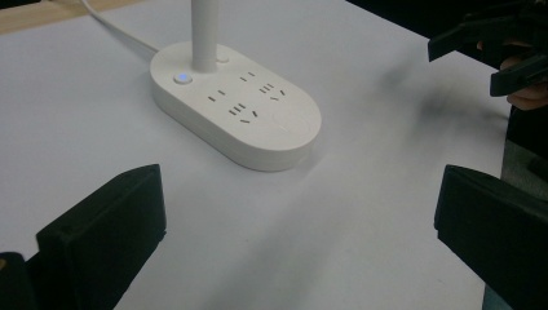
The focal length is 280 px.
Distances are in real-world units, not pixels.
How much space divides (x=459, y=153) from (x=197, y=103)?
0.290m

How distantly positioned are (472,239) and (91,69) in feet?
1.119

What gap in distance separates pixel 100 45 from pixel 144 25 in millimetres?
68

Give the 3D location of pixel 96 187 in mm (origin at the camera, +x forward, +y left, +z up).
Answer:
(207, 132, -24)

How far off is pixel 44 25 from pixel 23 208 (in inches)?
11.24

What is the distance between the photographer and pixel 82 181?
20.9 centimetres

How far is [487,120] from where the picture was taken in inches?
14.62

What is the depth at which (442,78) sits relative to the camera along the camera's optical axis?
1.381 feet

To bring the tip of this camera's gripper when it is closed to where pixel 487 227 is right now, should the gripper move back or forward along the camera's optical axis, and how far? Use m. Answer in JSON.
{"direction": "back", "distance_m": 0.043}

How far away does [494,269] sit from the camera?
0.070 m

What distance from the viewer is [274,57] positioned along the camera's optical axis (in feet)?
1.204

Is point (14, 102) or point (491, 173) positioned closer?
point (14, 102)

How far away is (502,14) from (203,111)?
32.4cm

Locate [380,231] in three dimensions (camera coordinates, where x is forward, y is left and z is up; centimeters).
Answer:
(23.1, -8.8, -6.3)

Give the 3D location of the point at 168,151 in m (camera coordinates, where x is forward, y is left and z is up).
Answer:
(0.240, 0.090, 0.003)

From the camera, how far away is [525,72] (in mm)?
230

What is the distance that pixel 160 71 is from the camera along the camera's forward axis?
0.850ft

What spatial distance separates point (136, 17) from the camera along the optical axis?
0.366 meters

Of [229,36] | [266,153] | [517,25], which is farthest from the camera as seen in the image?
[229,36]

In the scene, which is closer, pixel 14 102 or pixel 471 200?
pixel 471 200

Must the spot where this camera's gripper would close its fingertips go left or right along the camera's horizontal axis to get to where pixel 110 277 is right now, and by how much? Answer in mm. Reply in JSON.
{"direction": "left", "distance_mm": 47}

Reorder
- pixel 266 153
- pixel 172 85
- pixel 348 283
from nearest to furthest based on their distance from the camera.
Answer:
pixel 348 283 < pixel 266 153 < pixel 172 85

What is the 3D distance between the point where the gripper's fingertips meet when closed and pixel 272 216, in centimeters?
11.5

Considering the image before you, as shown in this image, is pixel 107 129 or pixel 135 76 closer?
pixel 107 129

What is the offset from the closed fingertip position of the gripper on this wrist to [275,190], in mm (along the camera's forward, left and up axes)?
(123, 8, -22)

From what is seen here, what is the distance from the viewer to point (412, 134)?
12.63 inches

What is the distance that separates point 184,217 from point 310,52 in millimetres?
291
